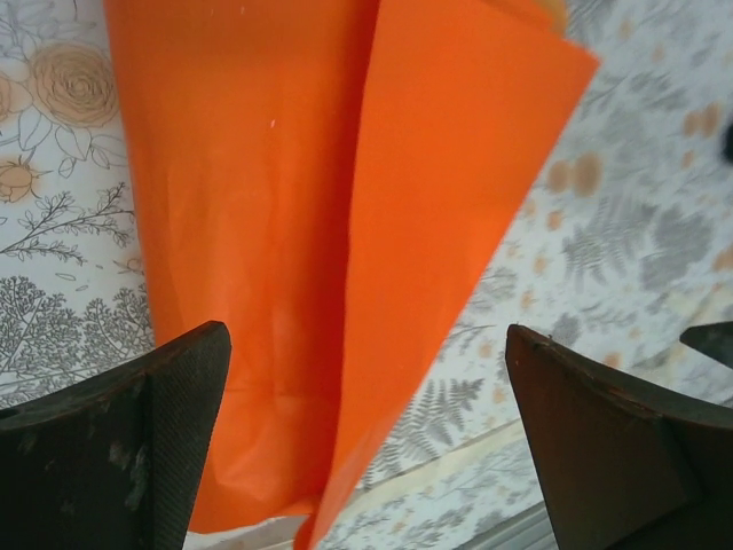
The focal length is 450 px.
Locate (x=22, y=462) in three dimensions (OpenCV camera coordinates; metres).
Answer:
(-0.048, 0.026, 0.062)

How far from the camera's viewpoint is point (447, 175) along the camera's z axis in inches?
10.69

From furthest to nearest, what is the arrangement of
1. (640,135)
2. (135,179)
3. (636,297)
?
(636,297) > (640,135) > (135,179)

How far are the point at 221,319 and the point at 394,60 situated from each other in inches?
6.12

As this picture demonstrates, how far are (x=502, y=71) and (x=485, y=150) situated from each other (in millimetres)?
47

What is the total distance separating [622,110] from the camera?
16.77 inches

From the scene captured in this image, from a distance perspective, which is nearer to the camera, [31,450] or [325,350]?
[31,450]

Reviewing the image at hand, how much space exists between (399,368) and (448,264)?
0.078 metres

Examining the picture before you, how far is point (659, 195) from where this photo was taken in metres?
0.491

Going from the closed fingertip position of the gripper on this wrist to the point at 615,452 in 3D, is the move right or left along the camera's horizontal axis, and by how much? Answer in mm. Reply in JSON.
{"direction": "right", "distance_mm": 46}

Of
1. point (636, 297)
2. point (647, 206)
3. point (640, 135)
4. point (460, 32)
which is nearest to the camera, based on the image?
point (460, 32)

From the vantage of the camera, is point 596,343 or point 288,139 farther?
point 596,343

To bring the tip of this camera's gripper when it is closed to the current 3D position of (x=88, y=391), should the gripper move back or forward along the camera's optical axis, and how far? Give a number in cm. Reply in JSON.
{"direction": "back", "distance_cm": 5.8}

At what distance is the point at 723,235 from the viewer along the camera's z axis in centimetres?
58.5

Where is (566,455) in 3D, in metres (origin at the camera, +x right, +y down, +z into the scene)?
(0.048, 0.042, 0.104)

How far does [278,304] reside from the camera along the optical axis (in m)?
0.241

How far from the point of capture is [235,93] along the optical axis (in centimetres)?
19.6

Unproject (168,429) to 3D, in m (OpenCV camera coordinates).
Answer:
(-0.046, 0.036, 0.106)

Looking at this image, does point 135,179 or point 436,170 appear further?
point 436,170

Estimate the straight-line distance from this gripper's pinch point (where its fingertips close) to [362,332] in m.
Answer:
0.101

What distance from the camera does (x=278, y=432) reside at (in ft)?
0.920

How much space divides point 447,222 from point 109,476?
9.47 inches

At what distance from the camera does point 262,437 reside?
27.5cm

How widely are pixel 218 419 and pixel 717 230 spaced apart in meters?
0.646

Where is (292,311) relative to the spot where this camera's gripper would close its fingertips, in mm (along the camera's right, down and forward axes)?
(-40, 1, 98)

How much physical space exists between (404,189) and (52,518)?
21.1 centimetres

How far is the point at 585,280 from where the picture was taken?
0.461m
